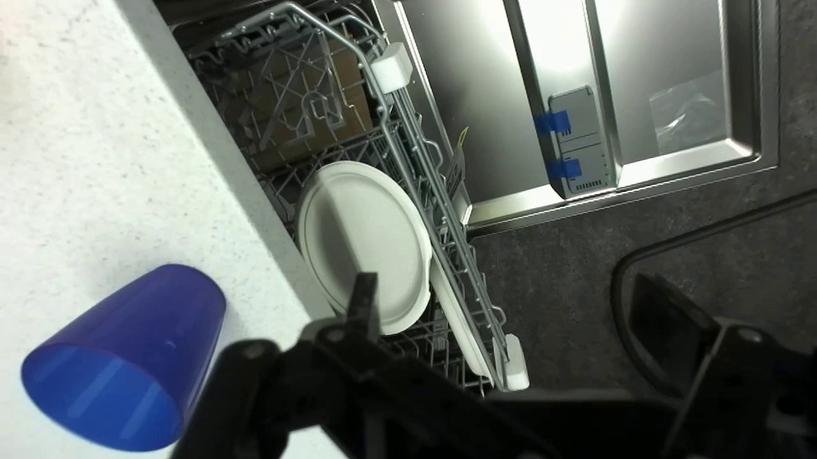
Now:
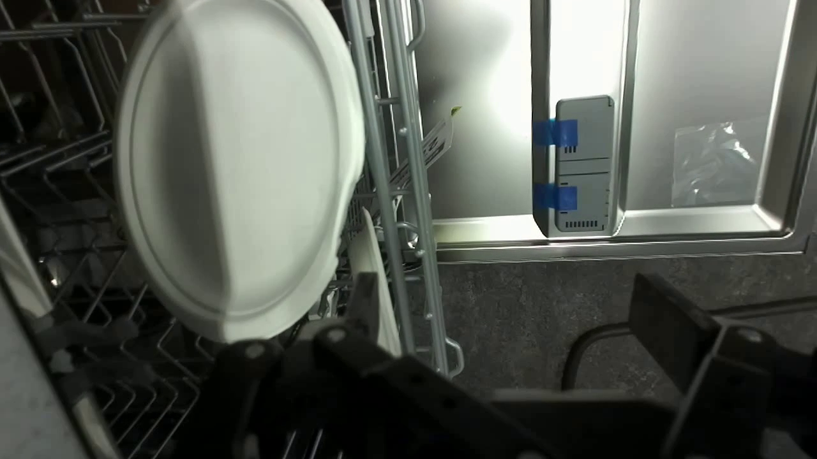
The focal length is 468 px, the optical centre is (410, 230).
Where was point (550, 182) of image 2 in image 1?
[557, 159]
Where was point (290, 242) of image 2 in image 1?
[403, 286]
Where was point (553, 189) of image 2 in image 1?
[560, 163]
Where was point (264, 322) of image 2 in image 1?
[401, 324]
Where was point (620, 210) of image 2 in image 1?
[618, 166]
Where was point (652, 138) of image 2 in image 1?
[631, 107]
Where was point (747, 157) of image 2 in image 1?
[712, 103]
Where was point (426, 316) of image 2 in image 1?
[476, 300]
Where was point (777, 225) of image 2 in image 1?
[748, 152]
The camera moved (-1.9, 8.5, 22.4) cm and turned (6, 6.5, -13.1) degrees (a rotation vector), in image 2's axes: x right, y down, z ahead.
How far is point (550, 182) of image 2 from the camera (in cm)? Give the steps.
Same point in image 1: (557, 159)
Lens distortion: small
Corrected for the turn = (557, 159) rotated by (-6, -6.5, 13.1) degrees = (506, 237)
Disparity in y = 237 - 182 = 55 px
Pixels from centre = 237 - 230 = 7 px
Depth = (focal length * move down - pixels from centre * move ahead) / disparity = (468 * 8.5 - 7 * 22.4) / 55 = (3978 - 156.8) / 55 = 3821.2 / 55 = 69.5 cm
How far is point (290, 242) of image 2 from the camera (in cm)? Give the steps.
Same point in image 1: (403, 286)
Lens distortion: small
Corrected for the turn = (403, 286) rotated by (-6, -6.5, 13.1) degrees = (331, 328)
Disparity in y = 328 - 242 = 86 px
Pixels from centre = 328 - 230 = 98 px
Depth = (focal length * move down - pixels from centre * move ahead) / disparity = (468 * 8.5 - 98 * 22.4) / 86 = (3978 - 2195.2) / 86 = 1782.8 / 86 = 20.7 cm
